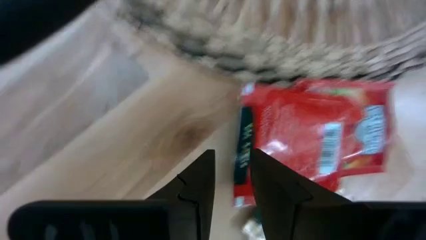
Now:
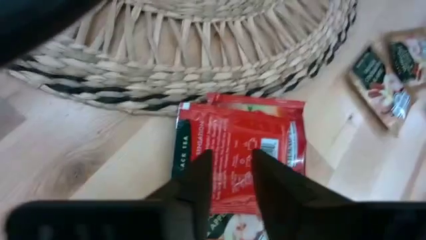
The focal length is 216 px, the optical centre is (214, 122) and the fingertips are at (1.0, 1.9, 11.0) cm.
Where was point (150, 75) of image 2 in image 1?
[266, 47]
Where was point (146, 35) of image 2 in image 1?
[264, 4]
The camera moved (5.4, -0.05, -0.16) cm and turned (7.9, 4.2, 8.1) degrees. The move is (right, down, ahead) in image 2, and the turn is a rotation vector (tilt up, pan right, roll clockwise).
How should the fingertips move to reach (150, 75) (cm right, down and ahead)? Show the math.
Same point in image 1: (266, 47)
Lens distortion: small
With the camera's turn undone = (266, 47) rotated by (-7.9, -4.2, -8.1) degrees = (239, 75)
Shift in x = 239 - 150 = 89 px
Pixels from centre = 239 - 214 = 25 px
Depth = (focal length · move right - pixels from centre · move ahead) / shift = (216 · 5.4 - 25 · (-0.16)) / 89 = (1166.4 - (-4)) / 89 = 1170.4 / 89 = 13.2 cm
Right of the camera = (x - centre x) · depth / focal length = (150 - 214) · 13.2 / 216 = -3.9 cm
Down from the camera = (y - centre y) · depth / focal length = (75 - 122) · 13.2 / 216 = -2.9 cm
From the fingertips = (right, down, depth) - fingertips = (-3.9, -2.9, 13.2) - (1.0, 1.9, 11.0) = (-4.9, -4.8, 2.2) cm
If I closed now, would that point be between the fingertips? no
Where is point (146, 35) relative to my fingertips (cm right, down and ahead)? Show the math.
Same point in image 1: (264, 4)
Lens distortion: small
With the camera's turn undone = (264, 4) rotated by (-7.9, -4.2, -8.1) degrees = (231, 37)
Shift in x = 231 - 146 = 85 px
Pixels from centre = 231 - 214 = 17 px
Depth = (focal length · move right - pixels from centre · move ahead) / shift = (216 · 5.4 - 17 · (-0.16)) / 85 = (1166.4 - (-2.72)) / 85 = 1169.12 / 85 = 13.8 cm
Right of the camera = (x - centre x) · depth / focal length = (146 - 214) · 13.8 / 216 = -4.3 cm
Down from the camera = (y - centre y) · depth / focal length = (35 - 122) · 13.8 / 216 = -5.6 cm
From the fingertips = (right, down, depth) - fingertips = (-4.3, -5.6, 13.8) - (1.0, 1.9, 11.0) = (-5.3, -7.5, 2.8) cm
If I closed now, would that point be between the fingertips? no
